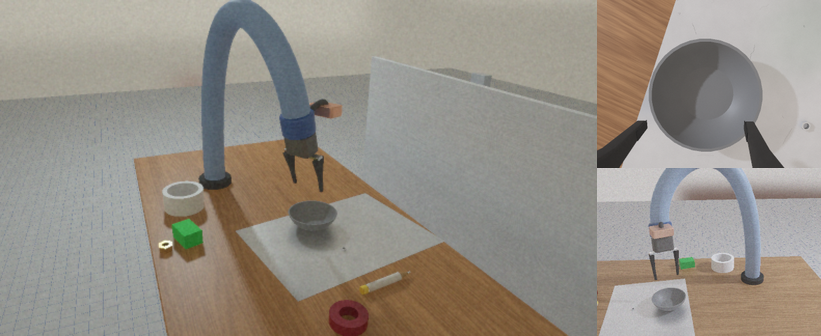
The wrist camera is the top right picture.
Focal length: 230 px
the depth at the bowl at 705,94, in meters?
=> 0.257 meters
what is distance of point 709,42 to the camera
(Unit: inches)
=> 8.9 inches
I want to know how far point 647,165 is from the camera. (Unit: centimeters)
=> 26.6 centimeters
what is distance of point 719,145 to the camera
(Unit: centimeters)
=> 23.0 centimeters
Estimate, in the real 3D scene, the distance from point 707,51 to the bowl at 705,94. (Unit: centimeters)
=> 4.9 centimeters
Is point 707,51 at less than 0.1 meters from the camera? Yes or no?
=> no
